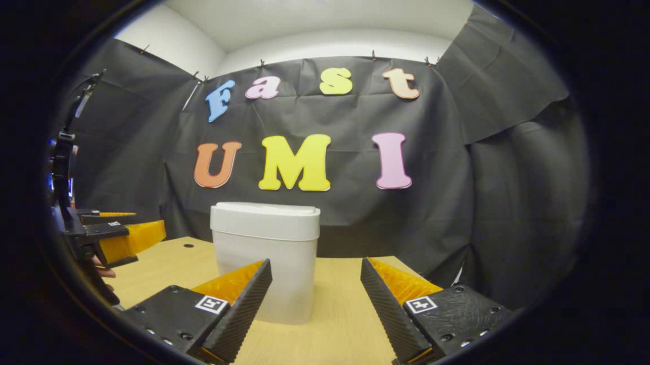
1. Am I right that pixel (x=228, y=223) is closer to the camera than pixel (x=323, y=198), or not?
yes
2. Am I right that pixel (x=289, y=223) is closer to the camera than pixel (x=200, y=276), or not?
yes
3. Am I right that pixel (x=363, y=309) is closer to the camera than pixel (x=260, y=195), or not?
yes
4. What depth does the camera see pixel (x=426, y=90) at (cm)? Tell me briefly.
The camera is 78.1 centimetres from pixel (x=426, y=90).
